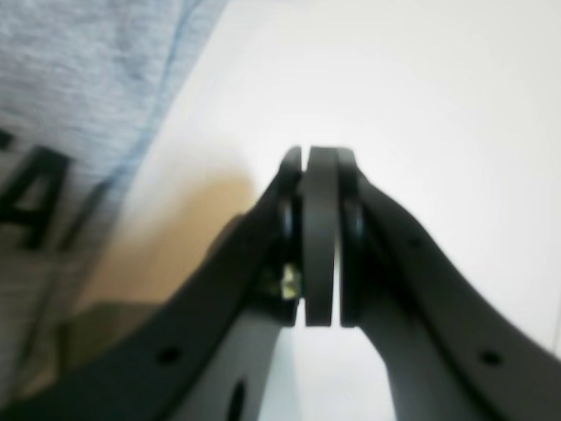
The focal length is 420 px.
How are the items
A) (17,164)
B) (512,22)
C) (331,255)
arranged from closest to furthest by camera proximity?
(331,255)
(17,164)
(512,22)

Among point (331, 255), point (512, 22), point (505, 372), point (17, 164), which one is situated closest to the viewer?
point (505, 372)

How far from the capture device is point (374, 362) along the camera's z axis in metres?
0.18

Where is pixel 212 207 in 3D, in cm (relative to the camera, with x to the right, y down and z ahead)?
(-2.6, -0.1, 17.1)

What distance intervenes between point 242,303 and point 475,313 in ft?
0.12

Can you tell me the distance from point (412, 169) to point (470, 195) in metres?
0.03

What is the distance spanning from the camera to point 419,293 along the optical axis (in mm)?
67

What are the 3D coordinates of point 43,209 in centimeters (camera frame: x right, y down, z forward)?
(-7.5, 0.0, 14.3)

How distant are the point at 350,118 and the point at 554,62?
12.1 centimetres

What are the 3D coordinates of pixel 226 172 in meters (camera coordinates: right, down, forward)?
(-0.021, -0.015, 0.172)

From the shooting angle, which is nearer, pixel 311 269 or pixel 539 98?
pixel 311 269

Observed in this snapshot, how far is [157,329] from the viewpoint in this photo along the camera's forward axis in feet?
0.21

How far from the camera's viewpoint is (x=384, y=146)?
0.595 ft

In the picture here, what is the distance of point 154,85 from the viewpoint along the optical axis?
0.466 ft

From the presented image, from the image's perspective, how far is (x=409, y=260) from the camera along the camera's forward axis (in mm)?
75

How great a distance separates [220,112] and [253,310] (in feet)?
0.38

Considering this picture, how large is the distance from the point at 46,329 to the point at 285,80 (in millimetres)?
129

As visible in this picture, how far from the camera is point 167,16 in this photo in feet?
0.45

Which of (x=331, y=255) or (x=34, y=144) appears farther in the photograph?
(x=34, y=144)

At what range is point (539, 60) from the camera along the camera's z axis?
7.86 inches

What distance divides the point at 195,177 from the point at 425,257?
0.11 m

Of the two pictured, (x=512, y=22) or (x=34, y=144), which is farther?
(x=512, y=22)

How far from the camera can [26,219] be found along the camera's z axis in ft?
0.47
